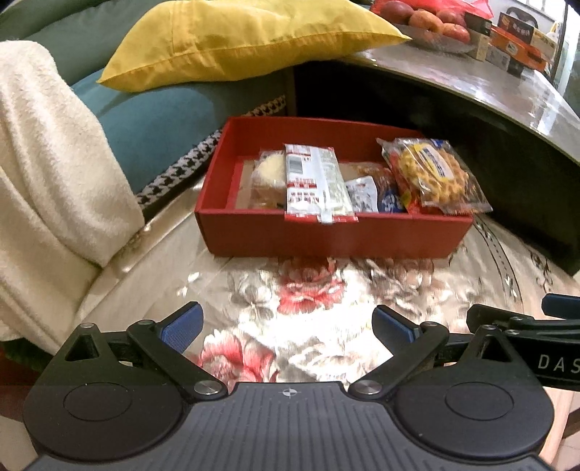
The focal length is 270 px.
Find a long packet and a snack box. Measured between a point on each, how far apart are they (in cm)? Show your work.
Long packet: at (315, 180), depth ~ 24.8 cm
Snack box: at (326, 236), depth ~ 25.7 cm
Gap in the image plane ~ 5.3 cm
Depth gap = 25.7 - 24.8 = 0.9 cm
Distance = sqrt(gap in the image plane**2 + depth gap**2) = sqrt(5.3**2 + 0.9**2) = 5.4 cm
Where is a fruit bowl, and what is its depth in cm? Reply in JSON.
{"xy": [429, 35], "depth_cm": 37.6}
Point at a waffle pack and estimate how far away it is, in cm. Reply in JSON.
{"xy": [433, 176], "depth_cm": 23.5}
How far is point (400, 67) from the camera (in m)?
0.294
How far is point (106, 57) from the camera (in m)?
0.496
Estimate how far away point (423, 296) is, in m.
0.258
